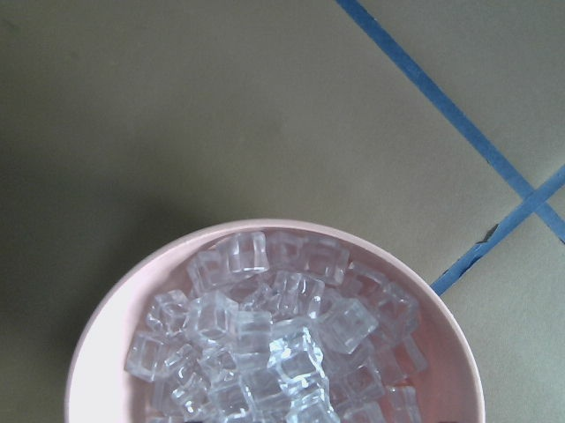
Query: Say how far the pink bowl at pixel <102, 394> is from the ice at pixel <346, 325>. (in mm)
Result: Estimated: 140 mm.
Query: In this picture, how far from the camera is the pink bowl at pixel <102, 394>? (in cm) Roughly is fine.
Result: The pink bowl at pixel <102, 394> sits about 23 cm away.
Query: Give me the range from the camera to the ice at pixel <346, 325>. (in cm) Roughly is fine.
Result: Roughly 22 cm.
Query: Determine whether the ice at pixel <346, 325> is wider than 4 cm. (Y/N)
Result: N
